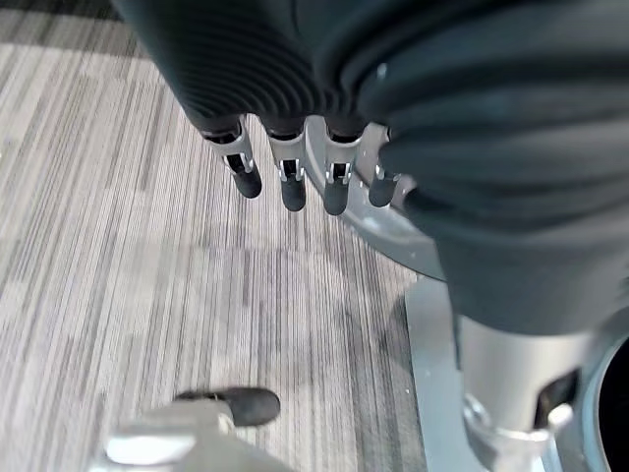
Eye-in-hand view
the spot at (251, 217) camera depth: 63 cm
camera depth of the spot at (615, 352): 31 cm
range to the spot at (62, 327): 50 cm
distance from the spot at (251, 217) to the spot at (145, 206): 20 cm
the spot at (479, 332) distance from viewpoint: 7 cm
